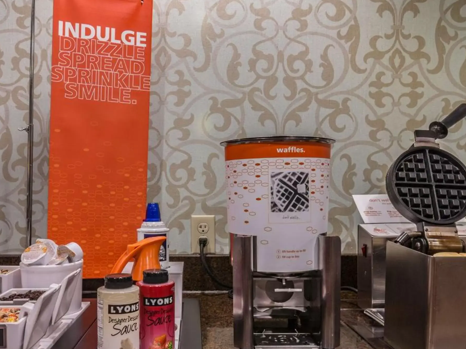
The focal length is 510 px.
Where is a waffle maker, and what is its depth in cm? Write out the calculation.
Pixel: (432, 190)
Opposite edges: (429, 253), (435, 121)
Span in the image = sqrt((435 - 429)^2 + (253 - 121)^2) = 132 px
Real span: about 30.3 cm
Distance from the camera = focal length * real span / span in the image = 510 * 30.3 / 132 = 117.1 cm
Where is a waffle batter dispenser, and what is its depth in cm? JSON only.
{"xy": [282, 246], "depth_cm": 113.3}
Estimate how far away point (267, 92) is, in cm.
173.4
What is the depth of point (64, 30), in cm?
158.3
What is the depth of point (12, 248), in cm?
170.7
